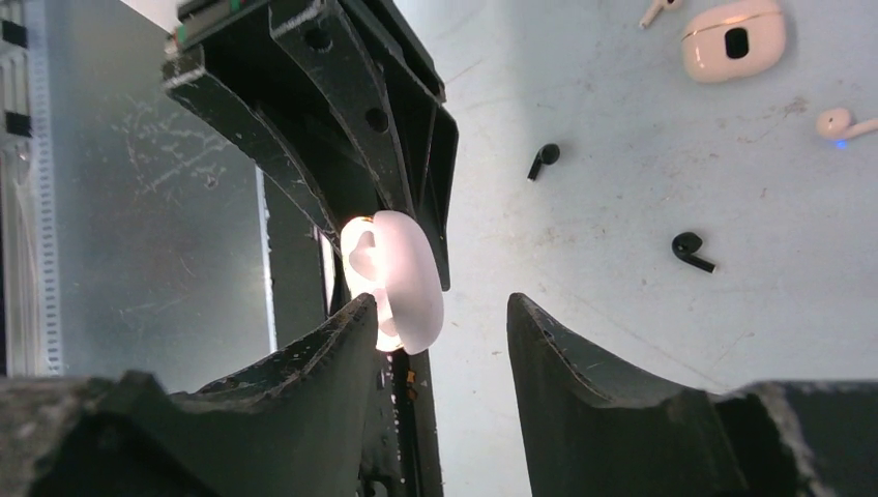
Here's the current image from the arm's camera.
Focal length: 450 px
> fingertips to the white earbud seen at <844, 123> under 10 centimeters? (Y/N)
N
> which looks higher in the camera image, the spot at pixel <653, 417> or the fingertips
the fingertips
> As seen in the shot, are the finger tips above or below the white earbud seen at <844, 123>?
below
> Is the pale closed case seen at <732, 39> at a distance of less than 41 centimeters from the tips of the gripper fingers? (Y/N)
Y
